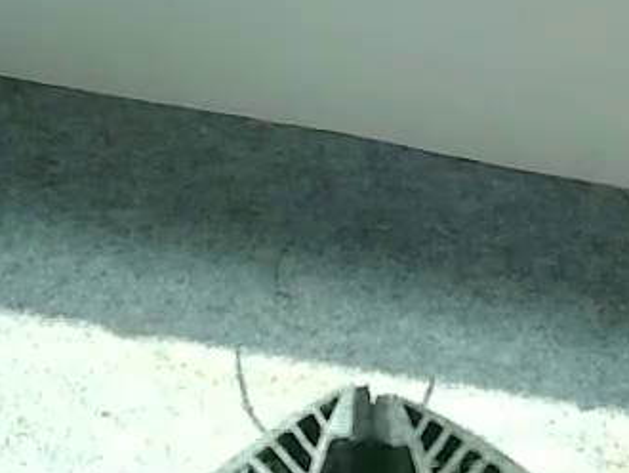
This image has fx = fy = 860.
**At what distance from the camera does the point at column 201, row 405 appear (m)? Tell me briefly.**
I'd estimate 0.396 m.

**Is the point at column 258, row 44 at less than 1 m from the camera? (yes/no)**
Yes

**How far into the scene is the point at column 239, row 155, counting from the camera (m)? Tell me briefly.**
I'd say 0.479 m.

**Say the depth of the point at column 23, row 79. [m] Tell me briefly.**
Maybe 0.505 m.

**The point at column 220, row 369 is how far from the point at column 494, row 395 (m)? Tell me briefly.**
It comes to 0.128 m.

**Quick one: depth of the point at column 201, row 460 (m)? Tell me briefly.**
About 0.381 m.

